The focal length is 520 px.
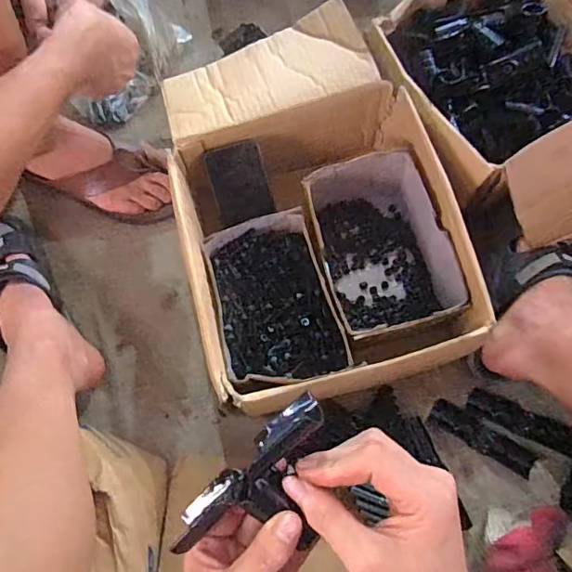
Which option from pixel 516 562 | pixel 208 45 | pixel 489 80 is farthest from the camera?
pixel 208 45

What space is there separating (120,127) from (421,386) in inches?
22.82

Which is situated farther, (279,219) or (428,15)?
(428,15)

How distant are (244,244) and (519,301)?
1.063ft

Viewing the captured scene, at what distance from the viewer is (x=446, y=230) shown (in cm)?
58.8

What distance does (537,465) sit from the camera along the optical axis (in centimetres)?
61.0

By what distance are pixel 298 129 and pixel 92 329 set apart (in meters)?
0.382

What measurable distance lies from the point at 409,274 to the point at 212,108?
1.068ft

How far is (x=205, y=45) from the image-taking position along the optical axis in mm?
827

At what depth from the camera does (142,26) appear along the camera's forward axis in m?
0.779

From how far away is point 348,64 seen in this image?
623 mm

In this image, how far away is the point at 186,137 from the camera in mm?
612

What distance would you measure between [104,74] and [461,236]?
0.398 meters

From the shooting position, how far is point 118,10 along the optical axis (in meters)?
0.798

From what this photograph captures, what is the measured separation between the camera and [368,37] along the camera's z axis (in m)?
0.676

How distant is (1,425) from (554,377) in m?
0.557

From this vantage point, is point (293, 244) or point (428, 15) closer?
point (293, 244)

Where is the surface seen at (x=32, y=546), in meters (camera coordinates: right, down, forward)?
(-0.194, 0.200, 0.397)

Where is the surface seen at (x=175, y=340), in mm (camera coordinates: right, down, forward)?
(-146, 71, 679)

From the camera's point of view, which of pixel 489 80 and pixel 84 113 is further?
pixel 84 113

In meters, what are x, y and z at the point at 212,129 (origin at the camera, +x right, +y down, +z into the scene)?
(-0.088, -0.186, 0.615)

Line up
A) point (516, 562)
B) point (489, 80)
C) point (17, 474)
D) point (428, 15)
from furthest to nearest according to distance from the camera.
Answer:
1. point (428, 15)
2. point (489, 80)
3. point (516, 562)
4. point (17, 474)

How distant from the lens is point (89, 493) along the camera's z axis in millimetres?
483
